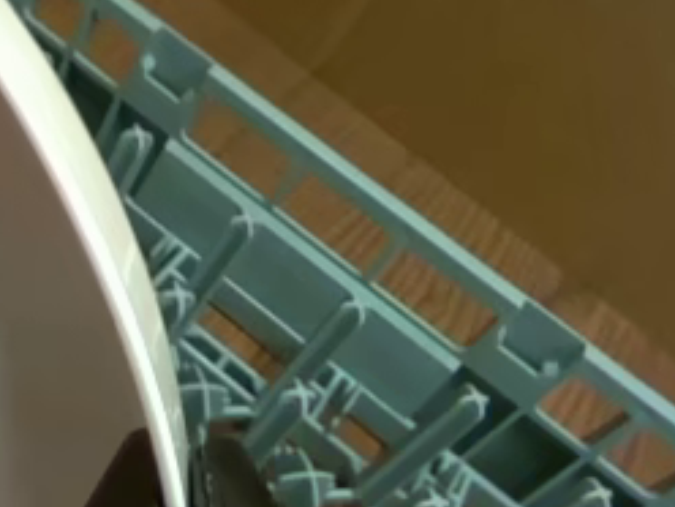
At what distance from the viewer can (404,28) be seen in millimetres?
560

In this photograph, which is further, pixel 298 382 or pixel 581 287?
pixel 581 287

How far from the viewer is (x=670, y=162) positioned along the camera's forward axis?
539 millimetres

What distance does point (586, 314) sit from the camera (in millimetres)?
585

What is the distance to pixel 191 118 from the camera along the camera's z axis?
14.86 inches

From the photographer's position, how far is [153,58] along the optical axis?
1.215 feet

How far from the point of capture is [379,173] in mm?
570

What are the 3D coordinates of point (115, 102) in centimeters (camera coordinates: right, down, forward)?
(-9.9, -6.7, 38.1)

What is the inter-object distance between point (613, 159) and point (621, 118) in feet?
0.086

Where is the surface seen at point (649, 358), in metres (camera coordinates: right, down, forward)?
(0.185, 0.061, 0.588)

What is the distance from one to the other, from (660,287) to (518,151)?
11.6 centimetres

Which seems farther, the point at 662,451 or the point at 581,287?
the point at 581,287

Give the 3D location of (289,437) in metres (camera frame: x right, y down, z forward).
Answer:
(-0.021, 0.075, 0.374)

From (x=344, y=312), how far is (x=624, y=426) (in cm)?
11.6

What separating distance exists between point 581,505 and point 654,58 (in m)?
0.258

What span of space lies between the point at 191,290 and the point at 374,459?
104 millimetres

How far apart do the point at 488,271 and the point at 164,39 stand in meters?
0.163

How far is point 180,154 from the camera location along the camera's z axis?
0.382 meters

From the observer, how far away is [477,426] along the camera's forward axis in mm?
399

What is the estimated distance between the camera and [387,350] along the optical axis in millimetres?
391
